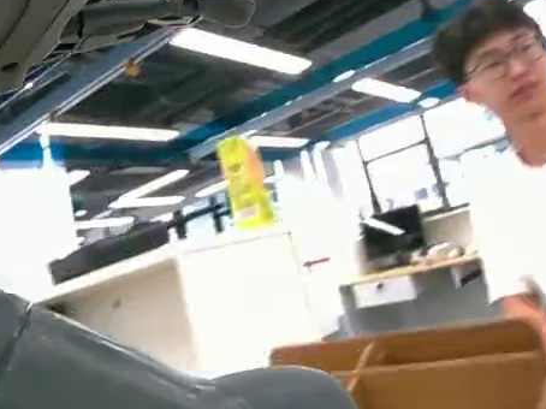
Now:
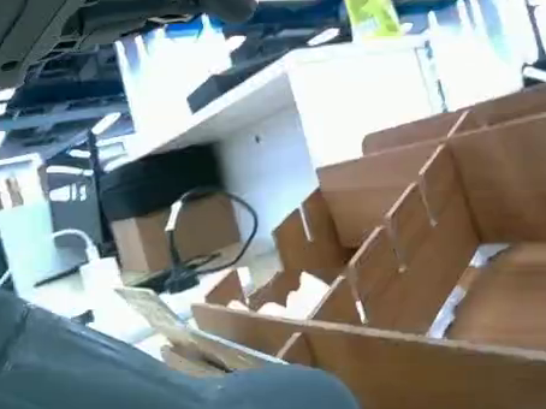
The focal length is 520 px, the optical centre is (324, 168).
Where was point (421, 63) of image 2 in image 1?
[292, 247]
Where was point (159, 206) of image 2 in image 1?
out of view
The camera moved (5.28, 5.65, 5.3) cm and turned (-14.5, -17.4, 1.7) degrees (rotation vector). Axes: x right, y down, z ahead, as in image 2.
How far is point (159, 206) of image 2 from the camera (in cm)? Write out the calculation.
Match in image 1: out of view, so can't triangulate
Depth: about 98.9 cm
